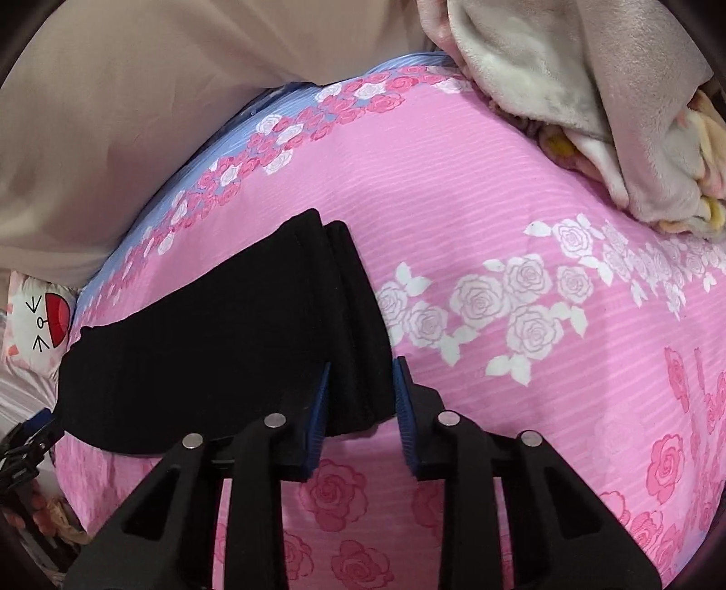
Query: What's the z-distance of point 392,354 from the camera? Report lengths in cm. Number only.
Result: 13.4
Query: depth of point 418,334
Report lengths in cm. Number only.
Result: 13.4
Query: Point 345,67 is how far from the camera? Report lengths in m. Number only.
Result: 0.277
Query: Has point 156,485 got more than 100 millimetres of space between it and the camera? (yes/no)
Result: No
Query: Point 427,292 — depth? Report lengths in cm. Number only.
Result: 14.1
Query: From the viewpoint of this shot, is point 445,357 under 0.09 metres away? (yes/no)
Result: No
